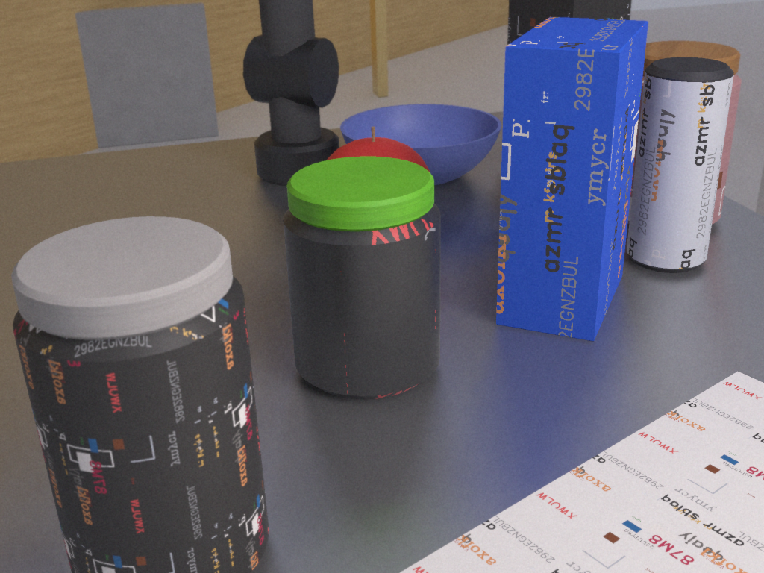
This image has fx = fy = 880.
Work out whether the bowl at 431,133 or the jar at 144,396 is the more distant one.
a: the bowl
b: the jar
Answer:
a
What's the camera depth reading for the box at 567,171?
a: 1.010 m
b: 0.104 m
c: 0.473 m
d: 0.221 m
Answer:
c
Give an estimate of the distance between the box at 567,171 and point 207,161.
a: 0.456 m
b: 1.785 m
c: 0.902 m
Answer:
a
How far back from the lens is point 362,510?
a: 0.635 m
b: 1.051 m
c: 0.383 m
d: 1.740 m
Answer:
c
